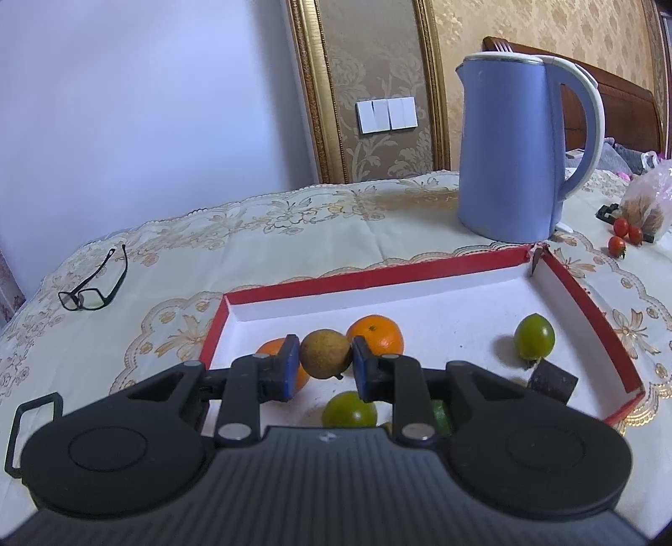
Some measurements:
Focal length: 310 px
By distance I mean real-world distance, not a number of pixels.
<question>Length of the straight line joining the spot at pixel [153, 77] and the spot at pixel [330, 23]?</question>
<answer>0.495 metres</answer>
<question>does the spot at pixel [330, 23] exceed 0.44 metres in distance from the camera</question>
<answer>yes</answer>
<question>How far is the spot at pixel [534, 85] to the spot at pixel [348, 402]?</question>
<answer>0.356 metres</answer>
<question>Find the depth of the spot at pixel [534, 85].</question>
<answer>0.242 metres</answer>
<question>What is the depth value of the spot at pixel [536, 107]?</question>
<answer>0.254 metres</answer>
